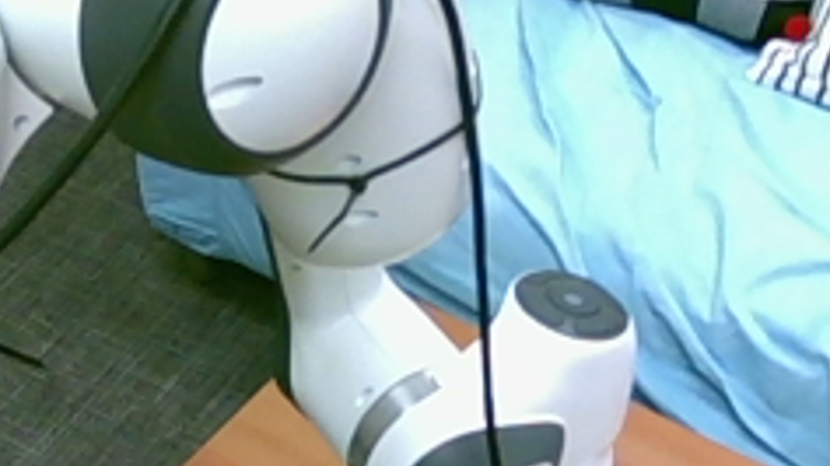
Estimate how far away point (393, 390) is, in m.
0.803
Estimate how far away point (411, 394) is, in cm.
79.7
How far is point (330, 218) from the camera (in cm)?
60.8
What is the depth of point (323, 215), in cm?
60.8
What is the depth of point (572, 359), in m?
0.791
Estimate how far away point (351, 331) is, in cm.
82.9
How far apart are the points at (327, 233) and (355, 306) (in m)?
0.204
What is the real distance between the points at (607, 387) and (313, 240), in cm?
25.4
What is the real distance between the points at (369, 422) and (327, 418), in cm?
3.7
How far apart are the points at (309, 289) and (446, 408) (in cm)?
10.1
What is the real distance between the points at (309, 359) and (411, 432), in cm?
8.6
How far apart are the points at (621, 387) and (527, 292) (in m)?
0.079
